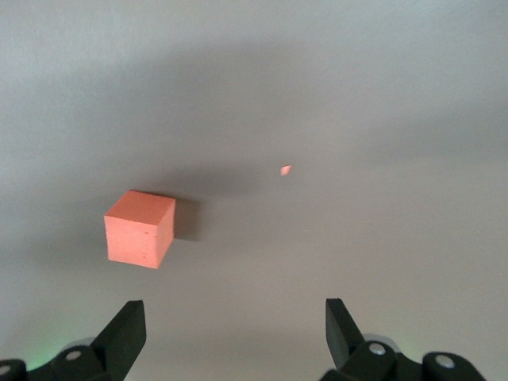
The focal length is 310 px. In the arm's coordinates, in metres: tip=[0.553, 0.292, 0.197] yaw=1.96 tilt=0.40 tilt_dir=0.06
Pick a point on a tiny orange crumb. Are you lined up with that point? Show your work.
Tiny orange crumb: at (286, 170)
Where the gripper would land: (268, 161)
Gap right in the picture ≈ 0.020 m
Gap up in the picture ≈ -0.010 m
Picture right, in the arm's axes = (cos(yaw), sin(yaw)) = (cos(1.96), sin(1.96)) = (-0.379, 0.925)
Picture up, in the arm's axes = (-sin(yaw), cos(yaw)) = (-0.925, -0.379)
Move = gap right * picture right + gap up * picture up = 0.020 * (-0.379, 0.925) + (-0.010) * (-0.925, -0.379) = (0.002, 0.022) m
Target = tip + move = (0.553, 0.292) + (0.002, 0.022) = (0.555, 0.314) m
Length of the move = sqrt(0.002^2 + 0.022^2) = 0.022 m
Lined up (within 0.02 m)? 0.022 >= 0.02, so no
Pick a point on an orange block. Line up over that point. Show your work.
Orange block: at (139, 229)
Where the gripper would land: (268, 161)
Gap right in the picture ≈ -0.133 m
Gap up in the picture ≈ -0.060 m
Picture right, in the arm's axes = (cos(yaw), sin(yaw)) = (cos(1.96), sin(1.96)) = (-0.379, 0.925)
Picture up, in the arm's axes = (-sin(yaw), cos(yaw)) = (-0.925, -0.379)
Move = gap right * picture right + gap up * picture up = -0.133 * (-0.379, 0.925) + (-0.060) * (-0.925, -0.379) = (0.106, -0.100) m
Target = tip + move = (0.553, 0.292) + (0.106, -0.100) = (0.659, 0.192) m
Length of the move = sqrt(0.106^2 + (-0.100)^2) = 0.146 m
Lined up already (within 0.02 m)? 0.146 >= 0.02, so no
